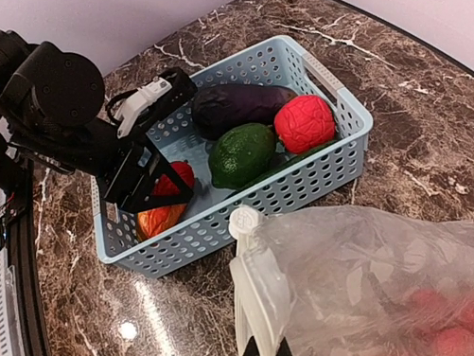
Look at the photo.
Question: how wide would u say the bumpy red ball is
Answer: about 6.5 centimetres

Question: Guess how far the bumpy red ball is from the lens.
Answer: about 34.2 centimetres

